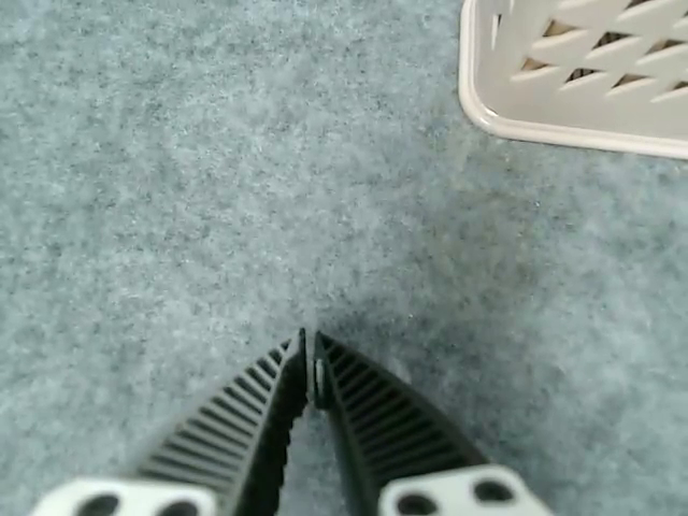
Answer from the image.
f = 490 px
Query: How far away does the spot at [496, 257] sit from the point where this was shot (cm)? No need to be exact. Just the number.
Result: 17
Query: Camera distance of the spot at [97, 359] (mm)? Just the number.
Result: 153
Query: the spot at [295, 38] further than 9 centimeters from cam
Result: Yep.
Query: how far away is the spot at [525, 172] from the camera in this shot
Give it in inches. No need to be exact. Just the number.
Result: 7
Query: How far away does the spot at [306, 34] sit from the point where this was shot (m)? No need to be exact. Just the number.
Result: 0.18
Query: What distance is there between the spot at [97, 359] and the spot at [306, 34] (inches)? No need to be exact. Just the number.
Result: 5
